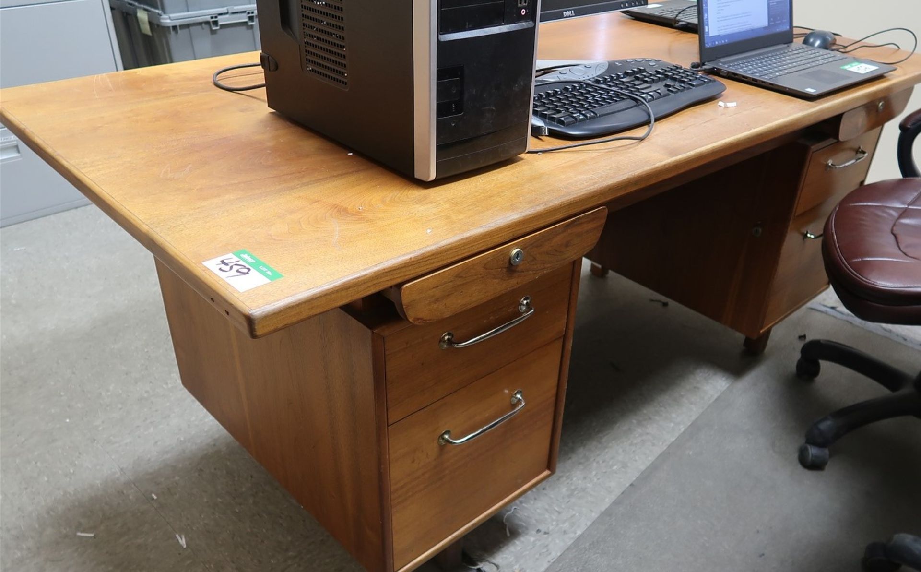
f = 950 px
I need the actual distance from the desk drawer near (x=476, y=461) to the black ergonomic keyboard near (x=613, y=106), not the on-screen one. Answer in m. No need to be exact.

0.7

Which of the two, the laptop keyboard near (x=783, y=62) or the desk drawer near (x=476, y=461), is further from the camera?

laptop keyboard

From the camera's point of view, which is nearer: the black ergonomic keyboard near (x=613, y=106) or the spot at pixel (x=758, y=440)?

black ergonomic keyboard near (x=613, y=106)

